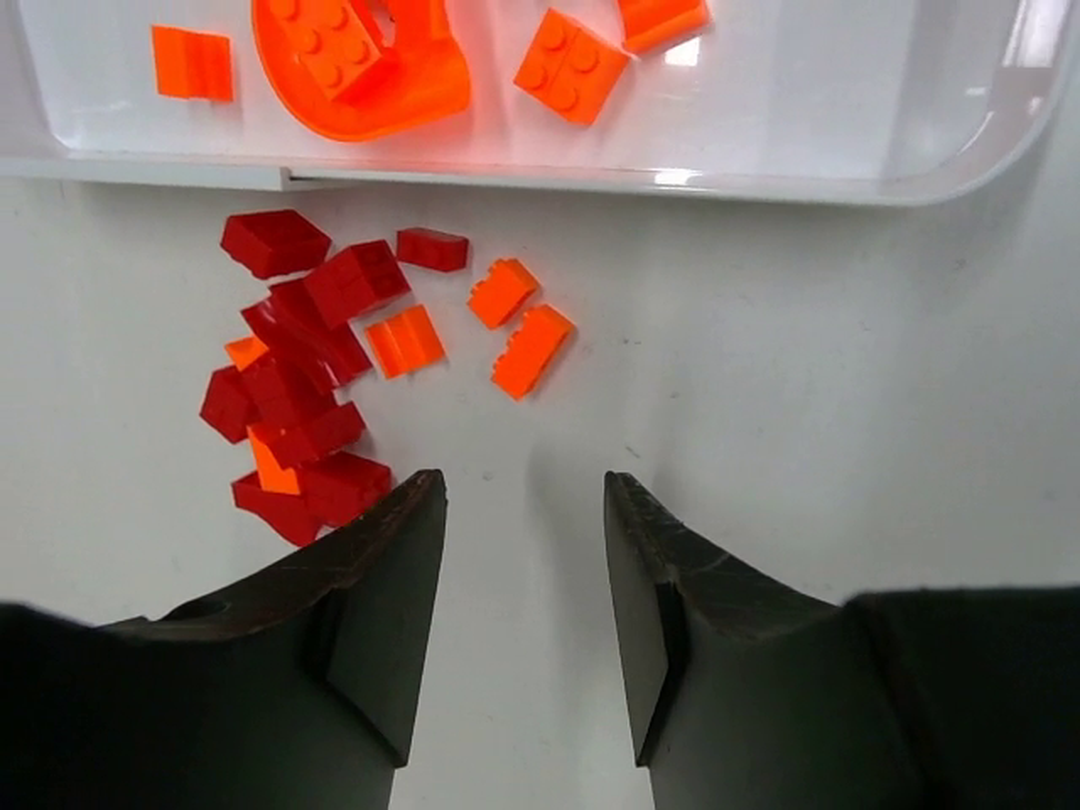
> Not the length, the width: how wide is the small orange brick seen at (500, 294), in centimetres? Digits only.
1
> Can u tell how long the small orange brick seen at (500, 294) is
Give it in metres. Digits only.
0.02
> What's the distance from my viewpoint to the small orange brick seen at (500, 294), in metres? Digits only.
0.16
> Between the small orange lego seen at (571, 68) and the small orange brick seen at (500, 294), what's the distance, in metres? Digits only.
0.05
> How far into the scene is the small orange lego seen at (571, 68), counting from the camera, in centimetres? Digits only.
13
